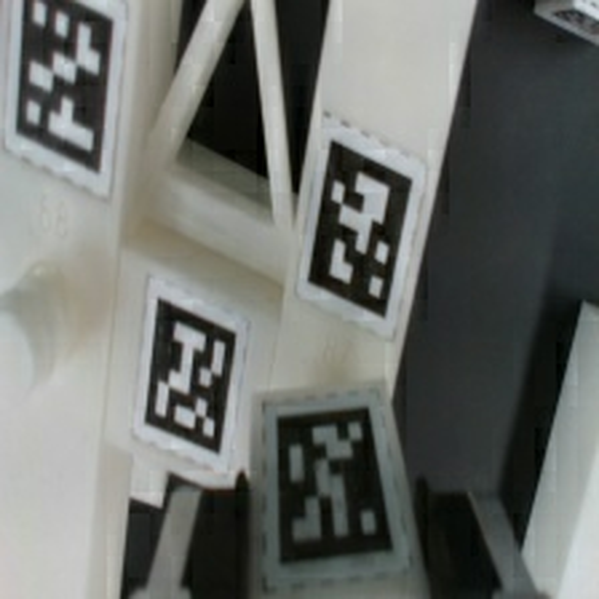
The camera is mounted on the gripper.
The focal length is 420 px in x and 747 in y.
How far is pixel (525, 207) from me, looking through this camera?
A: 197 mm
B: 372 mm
A: 197 mm

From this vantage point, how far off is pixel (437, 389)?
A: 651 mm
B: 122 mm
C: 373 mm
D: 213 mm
D: 213 mm

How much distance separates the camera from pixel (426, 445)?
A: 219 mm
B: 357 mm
A: 219 mm

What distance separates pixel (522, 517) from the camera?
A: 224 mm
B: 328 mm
A: 224 mm

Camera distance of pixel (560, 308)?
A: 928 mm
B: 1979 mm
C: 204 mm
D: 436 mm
C: 204 mm

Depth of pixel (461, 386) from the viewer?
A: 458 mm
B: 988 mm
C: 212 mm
C: 212 mm

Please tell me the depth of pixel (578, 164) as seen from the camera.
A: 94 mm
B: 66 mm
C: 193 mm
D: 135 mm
C: 193 mm

